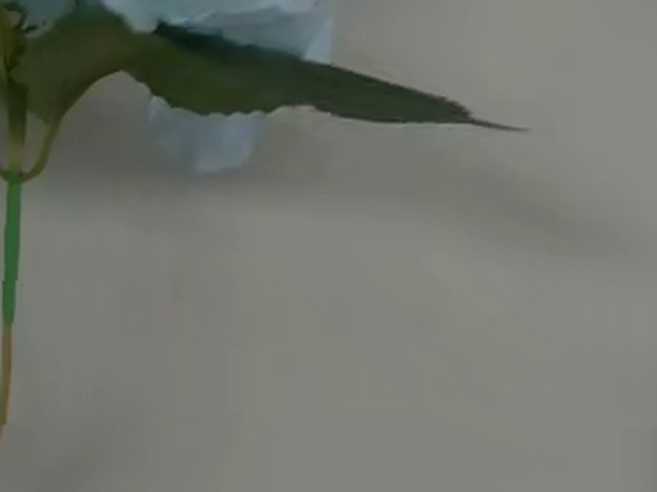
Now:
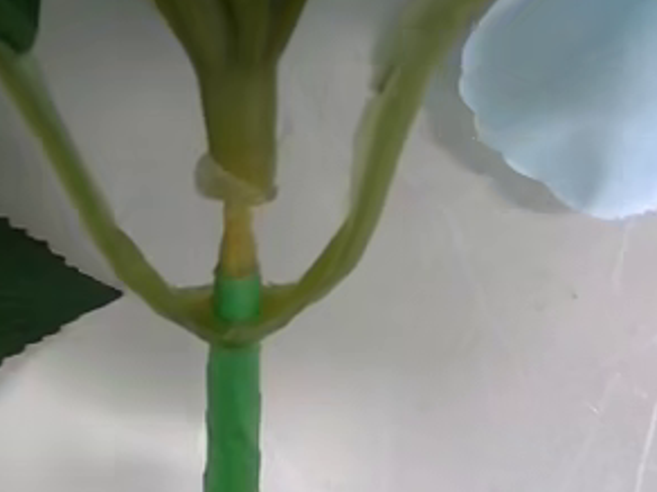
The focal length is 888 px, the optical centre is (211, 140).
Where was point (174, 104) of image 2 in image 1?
out of view
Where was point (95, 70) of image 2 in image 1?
out of view
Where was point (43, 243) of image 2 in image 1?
out of view
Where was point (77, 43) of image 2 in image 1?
out of view
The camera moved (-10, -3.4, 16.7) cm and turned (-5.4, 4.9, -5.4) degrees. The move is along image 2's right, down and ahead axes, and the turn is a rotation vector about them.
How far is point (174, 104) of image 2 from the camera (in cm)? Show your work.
Match in image 1: out of view, so can't triangulate
Estimated depth ≈ 11.3 cm
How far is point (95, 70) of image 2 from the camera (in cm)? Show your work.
Match in image 1: out of view, so can't triangulate
Estimated depth ≈ 11.4 cm
